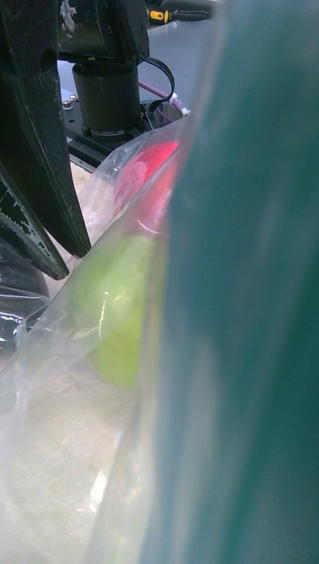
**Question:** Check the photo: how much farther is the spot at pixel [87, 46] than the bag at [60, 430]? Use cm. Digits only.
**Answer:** 9.0

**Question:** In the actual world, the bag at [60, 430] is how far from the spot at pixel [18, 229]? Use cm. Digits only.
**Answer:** 10.1

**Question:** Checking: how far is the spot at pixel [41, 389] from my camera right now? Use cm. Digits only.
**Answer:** 15.4

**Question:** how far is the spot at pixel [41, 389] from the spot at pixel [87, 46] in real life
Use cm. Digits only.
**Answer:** 26.0

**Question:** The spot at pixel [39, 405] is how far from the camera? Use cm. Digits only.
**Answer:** 14.9

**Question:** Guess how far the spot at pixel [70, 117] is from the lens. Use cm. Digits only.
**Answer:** 33.6

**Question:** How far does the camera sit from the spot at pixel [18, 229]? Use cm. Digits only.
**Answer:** 10.2

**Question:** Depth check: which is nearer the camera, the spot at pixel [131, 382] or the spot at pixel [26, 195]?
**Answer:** spot at pixel [26, 195]

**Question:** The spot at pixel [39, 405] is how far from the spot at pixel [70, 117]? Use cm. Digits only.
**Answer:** 32.0

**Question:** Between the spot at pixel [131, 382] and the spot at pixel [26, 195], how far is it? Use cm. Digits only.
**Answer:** 10.2

